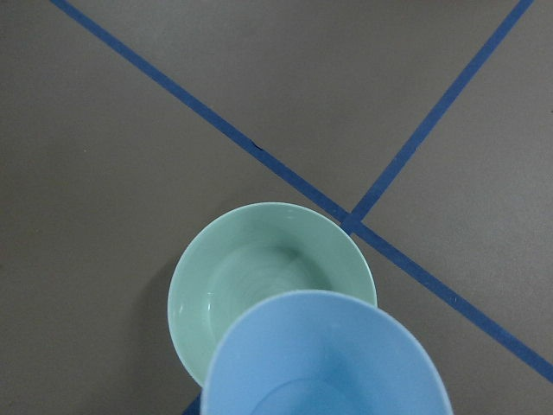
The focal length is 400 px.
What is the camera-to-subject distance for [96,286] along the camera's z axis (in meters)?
0.274

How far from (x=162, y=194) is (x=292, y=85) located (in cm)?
13.7

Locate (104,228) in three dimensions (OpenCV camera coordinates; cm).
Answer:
(-12.4, 1.6, 28.7)

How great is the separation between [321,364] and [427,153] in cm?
20.4

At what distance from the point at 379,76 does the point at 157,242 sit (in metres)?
0.221

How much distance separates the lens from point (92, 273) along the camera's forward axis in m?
0.277

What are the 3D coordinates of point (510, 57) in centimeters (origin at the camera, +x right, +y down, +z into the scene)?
(19.8, -12.6, 33.7)

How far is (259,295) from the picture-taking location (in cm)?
26.7

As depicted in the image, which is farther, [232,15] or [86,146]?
[232,15]

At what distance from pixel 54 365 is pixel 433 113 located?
328 mm

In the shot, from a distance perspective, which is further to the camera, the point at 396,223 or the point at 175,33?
the point at 175,33

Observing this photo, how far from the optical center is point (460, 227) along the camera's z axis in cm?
28.7

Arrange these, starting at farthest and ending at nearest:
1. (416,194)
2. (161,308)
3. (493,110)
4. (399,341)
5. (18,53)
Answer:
(18,53) > (493,110) > (416,194) > (161,308) > (399,341)

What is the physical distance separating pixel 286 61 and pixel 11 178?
0.769 ft

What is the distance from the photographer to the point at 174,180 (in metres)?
0.300

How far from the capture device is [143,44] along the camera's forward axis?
1.124ft

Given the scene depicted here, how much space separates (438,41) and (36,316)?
1.240ft

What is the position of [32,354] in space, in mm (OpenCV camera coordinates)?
(-159, 97, 259)

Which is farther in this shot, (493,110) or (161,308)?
(493,110)

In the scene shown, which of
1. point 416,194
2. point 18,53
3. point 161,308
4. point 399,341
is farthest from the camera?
point 18,53

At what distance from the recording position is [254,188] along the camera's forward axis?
29.7 cm

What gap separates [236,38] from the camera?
13.56 inches

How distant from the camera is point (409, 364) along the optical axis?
0.142 metres
